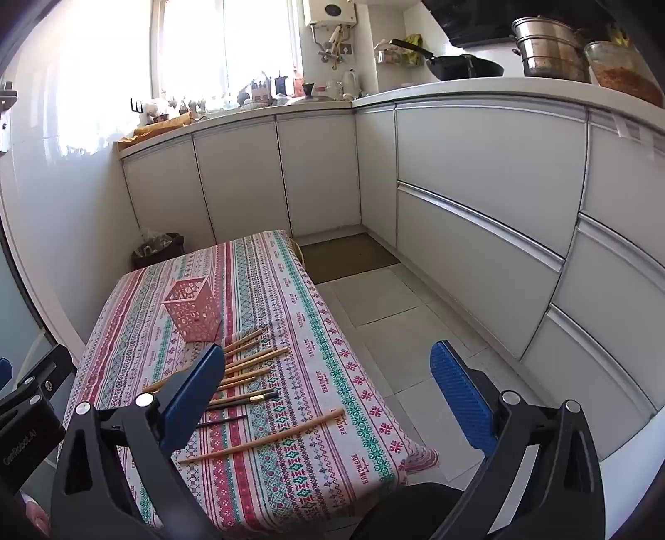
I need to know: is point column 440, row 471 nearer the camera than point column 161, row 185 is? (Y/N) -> Y.
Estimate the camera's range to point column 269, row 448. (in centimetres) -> 26.0 cm.
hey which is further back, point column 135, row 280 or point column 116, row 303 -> Point column 135, row 280.
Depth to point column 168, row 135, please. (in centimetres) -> 88.7 cm.
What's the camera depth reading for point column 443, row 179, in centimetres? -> 71.5 cm.
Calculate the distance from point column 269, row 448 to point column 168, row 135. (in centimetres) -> 125.6 cm.
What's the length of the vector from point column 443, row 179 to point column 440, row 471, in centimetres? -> 82.0 cm.
